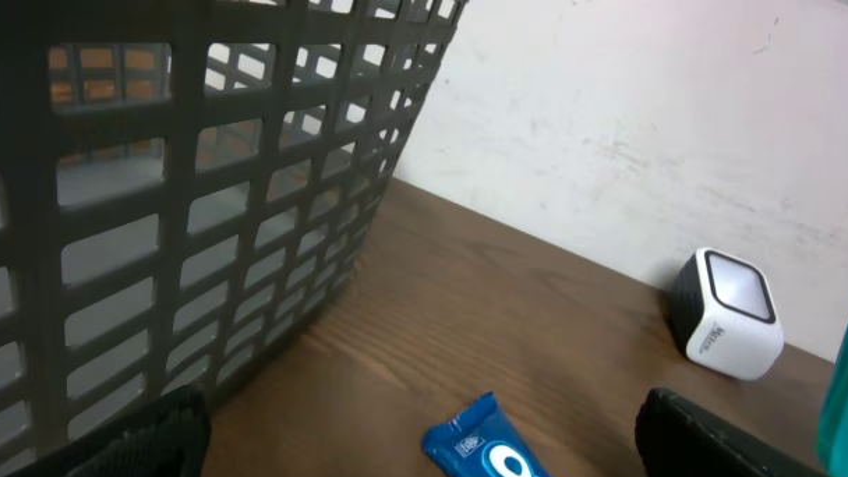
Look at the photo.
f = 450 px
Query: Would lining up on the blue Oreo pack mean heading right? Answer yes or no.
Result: yes
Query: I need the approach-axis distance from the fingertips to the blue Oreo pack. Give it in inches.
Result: 4.9 inches
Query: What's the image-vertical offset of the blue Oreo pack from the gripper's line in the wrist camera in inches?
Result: down: 6.0 inches
